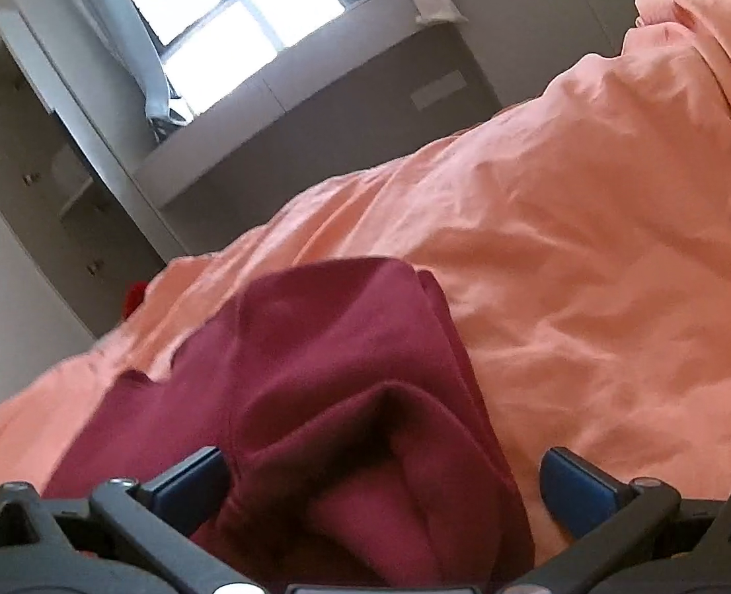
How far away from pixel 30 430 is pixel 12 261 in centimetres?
138.2

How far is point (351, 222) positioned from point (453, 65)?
1.773 metres

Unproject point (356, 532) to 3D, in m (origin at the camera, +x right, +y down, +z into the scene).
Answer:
(-0.003, 0.057, 0.109)

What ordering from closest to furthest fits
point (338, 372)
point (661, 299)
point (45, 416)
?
point (338, 372), point (661, 299), point (45, 416)

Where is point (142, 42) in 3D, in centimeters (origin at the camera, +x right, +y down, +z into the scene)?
(-106.3, -123.6, 194.1)

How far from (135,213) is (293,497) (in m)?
1.887

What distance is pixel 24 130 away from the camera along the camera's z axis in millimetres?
1941

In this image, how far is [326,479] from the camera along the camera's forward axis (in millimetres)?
123

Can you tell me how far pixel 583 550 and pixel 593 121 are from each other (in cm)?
29.1

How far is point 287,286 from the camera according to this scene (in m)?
0.228

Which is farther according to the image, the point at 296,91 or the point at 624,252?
the point at 296,91

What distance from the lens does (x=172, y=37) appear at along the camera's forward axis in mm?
2168

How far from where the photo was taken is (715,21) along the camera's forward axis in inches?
10.43

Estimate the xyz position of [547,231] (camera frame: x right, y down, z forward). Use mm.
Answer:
(98, -37, 251)

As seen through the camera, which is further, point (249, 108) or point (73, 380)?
point (249, 108)

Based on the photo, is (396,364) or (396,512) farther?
(396,364)

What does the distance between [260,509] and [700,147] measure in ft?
0.917

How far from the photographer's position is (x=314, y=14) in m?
2.218

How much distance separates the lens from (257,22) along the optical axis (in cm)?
211.3

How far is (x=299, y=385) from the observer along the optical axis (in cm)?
14.4

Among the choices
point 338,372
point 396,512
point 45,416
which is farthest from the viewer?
point 45,416

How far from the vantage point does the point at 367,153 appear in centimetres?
219.9

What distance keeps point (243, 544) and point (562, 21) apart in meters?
1.775
